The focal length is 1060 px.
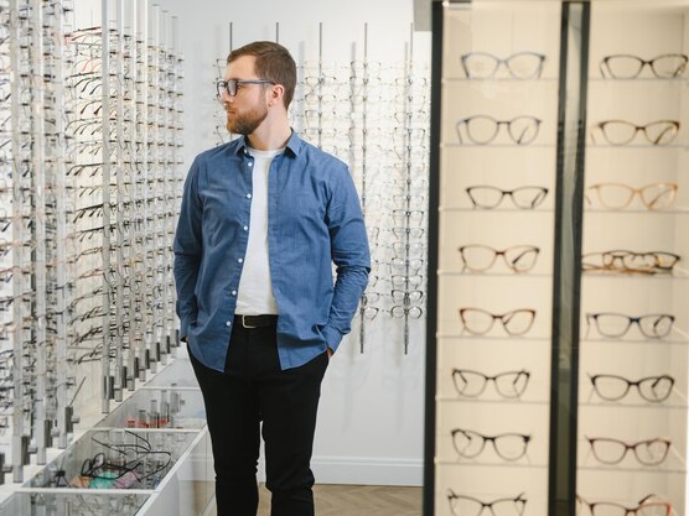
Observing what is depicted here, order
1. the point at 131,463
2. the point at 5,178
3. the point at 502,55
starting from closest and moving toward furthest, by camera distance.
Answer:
the point at 502,55 < the point at 5,178 < the point at 131,463

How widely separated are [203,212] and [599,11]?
1341 millimetres

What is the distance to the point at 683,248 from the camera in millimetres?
2630

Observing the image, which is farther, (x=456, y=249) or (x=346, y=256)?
(x=346, y=256)

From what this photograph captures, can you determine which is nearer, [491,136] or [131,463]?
[491,136]

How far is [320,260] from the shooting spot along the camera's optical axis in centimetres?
328

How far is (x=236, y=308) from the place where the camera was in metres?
3.16

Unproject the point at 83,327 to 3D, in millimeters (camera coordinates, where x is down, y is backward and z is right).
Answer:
(258, -3953, -971)

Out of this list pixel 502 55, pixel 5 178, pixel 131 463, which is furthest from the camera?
pixel 131 463

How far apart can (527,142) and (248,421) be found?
49.9 inches

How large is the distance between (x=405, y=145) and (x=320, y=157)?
2206mm

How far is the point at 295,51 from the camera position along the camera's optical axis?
551cm

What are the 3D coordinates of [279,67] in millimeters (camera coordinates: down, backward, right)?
(-586, -3268, -200)

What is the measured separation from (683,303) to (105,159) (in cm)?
233

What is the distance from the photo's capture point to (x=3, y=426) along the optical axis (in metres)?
3.14

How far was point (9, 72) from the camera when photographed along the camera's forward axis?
10.1 ft

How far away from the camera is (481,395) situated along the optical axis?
2.76 m

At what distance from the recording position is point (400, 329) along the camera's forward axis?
18.5 feet

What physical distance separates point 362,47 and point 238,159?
244 centimetres

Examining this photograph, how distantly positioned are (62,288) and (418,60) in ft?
8.39

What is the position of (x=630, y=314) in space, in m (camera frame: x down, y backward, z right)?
(0.14, -2.69, 0.72)

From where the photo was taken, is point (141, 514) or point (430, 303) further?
point (141, 514)

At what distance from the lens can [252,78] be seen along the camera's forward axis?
10.6 ft
